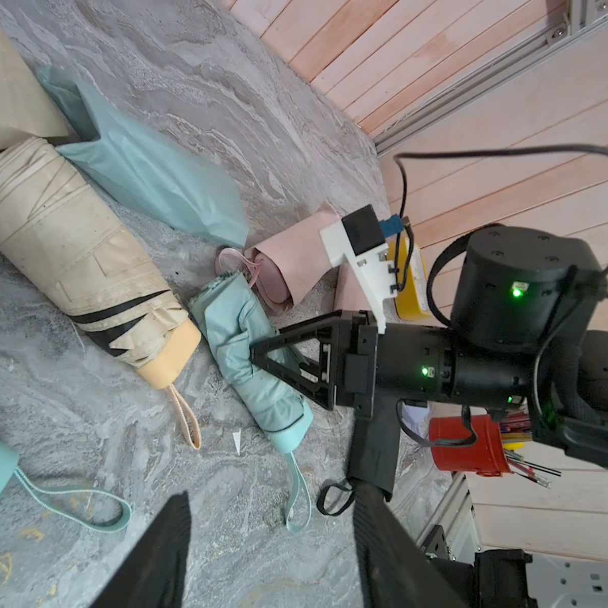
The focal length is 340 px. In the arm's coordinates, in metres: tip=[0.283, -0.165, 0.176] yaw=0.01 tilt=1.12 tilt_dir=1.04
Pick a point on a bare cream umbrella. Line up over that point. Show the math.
Bare cream umbrella: at (30, 201)
Spot straight below the gripper: (73, 487)
Offset right in the image ≈ -0.062 m
Offset up in the image ≈ 0.128 m
Image right, in the arm's axes = (cos(yaw), sin(yaw)) = (cos(0.01), sin(0.01)) = (1.000, 0.010)
Image up, in the arm's axes = (-sin(yaw), cos(yaw)) = (-0.010, 1.000)
Move = offset right × image right + offset up × image up = -0.062 × (1.000, 0.010) + 0.128 × (-0.010, 1.000) = (-0.063, 0.127) m
New position = tip + move = (0.283, -0.165) + (-0.063, 0.127) = (0.220, -0.038) m
Distance to move = √((-0.063)² + 0.127²) = 0.142 m
Already lined up (within 0.02 m)? 0.142 ≥ 0.02, so no
